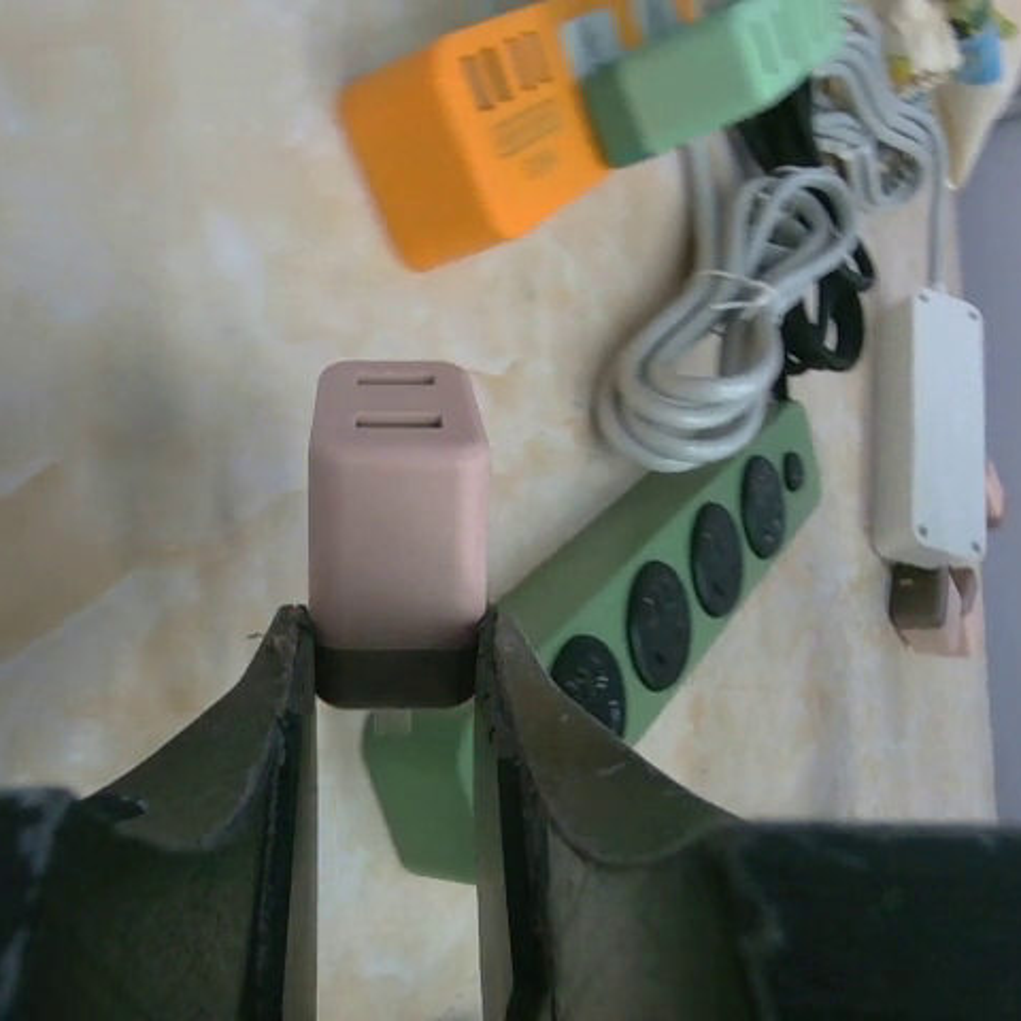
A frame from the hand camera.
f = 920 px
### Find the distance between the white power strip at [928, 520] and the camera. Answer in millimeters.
489 mm.

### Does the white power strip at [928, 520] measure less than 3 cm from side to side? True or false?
False.

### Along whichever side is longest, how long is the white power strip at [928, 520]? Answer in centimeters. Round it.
16 cm.

